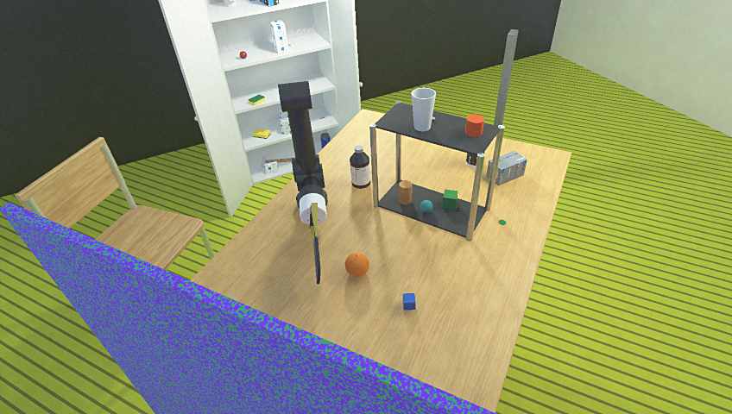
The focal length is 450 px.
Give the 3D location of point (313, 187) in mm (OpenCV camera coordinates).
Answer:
(-162, -60, 1405)

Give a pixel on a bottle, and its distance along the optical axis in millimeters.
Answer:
[360, 168], 1572 millimeters

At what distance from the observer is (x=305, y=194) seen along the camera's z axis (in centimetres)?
139.0

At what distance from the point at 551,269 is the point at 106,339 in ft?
6.759

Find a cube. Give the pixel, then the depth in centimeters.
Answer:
[408,301], 120.4 centimeters

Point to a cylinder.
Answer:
[474,125]

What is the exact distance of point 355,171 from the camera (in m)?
1.584

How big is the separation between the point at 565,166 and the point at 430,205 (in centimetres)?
57.9

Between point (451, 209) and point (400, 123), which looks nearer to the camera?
point (400, 123)

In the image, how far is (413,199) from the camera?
156.0cm

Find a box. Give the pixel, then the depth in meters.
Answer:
[508,167], 1.572 meters

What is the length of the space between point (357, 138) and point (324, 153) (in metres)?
0.167

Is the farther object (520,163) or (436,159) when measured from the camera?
(436,159)

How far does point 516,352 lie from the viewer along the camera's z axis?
2033mm

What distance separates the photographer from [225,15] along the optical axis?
2.387 meters

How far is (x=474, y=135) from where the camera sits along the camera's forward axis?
4.167 feet

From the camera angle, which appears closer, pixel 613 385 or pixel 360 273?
pixel 360 273

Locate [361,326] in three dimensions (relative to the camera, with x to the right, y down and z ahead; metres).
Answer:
(-0.012, 0.313, 1.190)

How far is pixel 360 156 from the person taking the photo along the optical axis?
5.114 ft

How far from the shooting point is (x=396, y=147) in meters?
1.556

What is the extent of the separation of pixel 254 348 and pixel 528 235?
1.004 m
